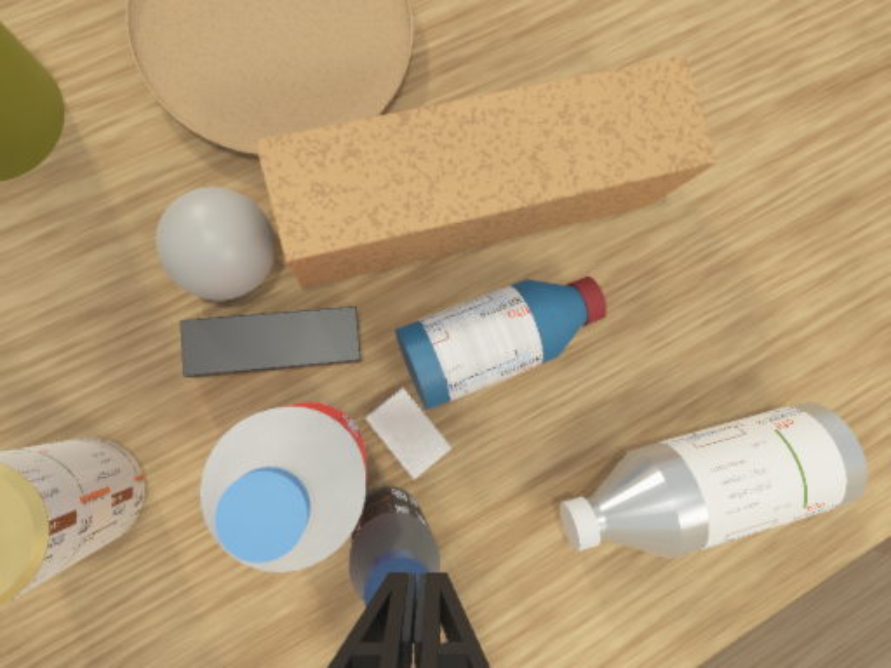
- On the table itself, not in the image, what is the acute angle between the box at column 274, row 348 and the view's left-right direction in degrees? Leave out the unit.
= 6
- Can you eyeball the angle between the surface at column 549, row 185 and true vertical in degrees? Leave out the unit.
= 90
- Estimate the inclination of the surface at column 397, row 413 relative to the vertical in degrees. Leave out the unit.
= 90
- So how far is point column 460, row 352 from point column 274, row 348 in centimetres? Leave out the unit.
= 11.5
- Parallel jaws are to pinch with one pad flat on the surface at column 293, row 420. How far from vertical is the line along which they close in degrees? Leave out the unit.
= 60
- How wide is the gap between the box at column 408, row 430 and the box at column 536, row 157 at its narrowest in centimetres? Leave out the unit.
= 8.0
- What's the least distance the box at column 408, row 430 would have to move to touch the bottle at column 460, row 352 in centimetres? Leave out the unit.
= 0.4
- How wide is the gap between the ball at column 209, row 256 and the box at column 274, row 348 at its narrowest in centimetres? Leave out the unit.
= 1.0
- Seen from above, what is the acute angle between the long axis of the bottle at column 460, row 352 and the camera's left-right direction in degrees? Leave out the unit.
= 22
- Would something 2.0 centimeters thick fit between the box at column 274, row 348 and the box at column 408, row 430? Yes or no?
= Yes.
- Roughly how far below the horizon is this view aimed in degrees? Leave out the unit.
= 81
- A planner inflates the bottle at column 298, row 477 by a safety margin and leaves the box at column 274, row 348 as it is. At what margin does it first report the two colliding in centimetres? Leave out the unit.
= 2.3
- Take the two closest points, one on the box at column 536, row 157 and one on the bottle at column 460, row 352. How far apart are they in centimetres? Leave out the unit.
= 3.3
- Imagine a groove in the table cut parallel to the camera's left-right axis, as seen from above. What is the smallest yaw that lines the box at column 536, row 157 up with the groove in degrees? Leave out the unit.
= 15
